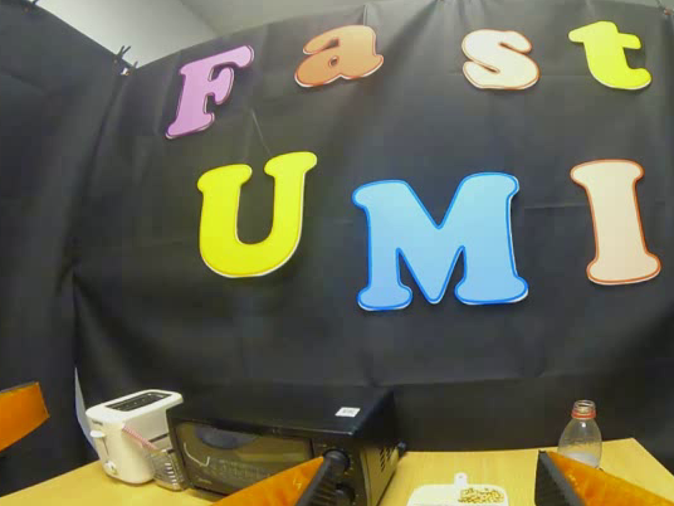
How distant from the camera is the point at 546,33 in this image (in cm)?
83.6

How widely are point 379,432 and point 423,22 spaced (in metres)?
1.156

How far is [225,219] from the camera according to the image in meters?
0.969

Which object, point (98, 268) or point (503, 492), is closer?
point (503, 492)

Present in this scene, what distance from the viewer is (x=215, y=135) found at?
3.441 feet

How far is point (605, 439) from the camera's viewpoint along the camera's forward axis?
1.950ft

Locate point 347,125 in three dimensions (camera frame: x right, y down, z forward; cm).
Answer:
(1.3, -34.7, 92.7)

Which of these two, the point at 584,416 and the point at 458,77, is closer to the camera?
the point at 584,416

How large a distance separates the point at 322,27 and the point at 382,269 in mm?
890

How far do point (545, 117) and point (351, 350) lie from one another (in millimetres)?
727

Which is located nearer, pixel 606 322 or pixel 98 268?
pixel 606 322

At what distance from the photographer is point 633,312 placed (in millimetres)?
626

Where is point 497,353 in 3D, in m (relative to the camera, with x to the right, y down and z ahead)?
(0.307, 0.219, 0.711)

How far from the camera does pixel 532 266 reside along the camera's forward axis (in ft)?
2.363

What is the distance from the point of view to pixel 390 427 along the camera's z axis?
64.1 cm

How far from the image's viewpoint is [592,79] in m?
0.762

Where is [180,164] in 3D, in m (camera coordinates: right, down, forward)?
(-0.447, -0.285, 1.048)

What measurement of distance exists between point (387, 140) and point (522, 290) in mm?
476

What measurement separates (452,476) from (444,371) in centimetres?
23.7

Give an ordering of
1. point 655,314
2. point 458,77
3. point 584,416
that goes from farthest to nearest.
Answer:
point 458,77 > point 655,314 > point 584,416

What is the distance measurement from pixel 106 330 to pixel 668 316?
4.560ft

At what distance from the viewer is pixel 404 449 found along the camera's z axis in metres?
0.729

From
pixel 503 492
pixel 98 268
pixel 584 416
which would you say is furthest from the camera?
pixel 98 268
